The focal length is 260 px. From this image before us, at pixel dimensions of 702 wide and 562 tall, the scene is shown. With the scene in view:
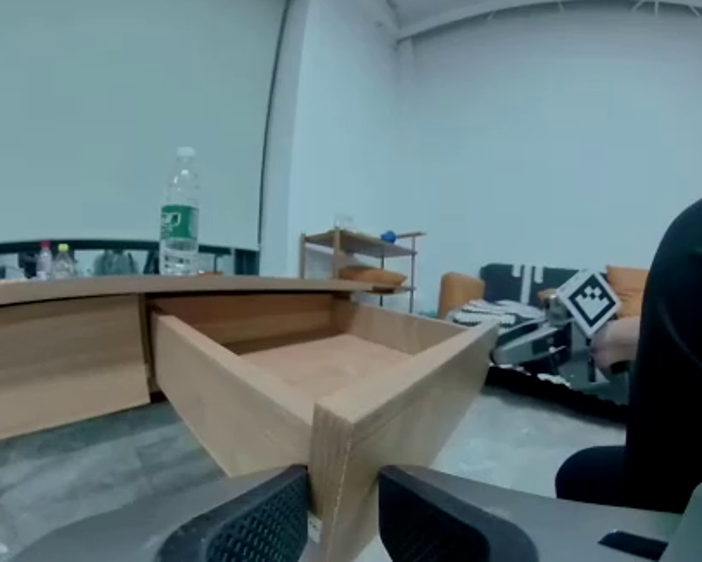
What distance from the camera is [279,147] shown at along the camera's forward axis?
4.354 feet

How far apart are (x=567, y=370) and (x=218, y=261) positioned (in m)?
1.420

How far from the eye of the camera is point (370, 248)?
144.5 centimetres

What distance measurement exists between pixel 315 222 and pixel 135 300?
1211mm

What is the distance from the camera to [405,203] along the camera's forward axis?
2.023 meters

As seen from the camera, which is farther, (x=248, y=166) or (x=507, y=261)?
(x=507, y=261)

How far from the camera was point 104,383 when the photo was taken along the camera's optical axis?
0.606 ft

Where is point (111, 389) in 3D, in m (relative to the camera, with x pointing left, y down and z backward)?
(0.242, 0.097, -0.189)

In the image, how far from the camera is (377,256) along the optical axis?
5.718ft

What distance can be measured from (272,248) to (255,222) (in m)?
0.178

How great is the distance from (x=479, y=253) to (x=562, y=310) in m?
1.501

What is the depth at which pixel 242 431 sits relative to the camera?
0.116 metres

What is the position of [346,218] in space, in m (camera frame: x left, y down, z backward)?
(0.018, -0.284, -1.209)

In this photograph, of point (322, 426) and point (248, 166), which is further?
point (248, 166)

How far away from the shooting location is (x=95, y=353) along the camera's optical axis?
0.598ft

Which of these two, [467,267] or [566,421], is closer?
[566,421]

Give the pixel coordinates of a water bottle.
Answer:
(178, 211)

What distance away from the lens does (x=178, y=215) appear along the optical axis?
386 mm
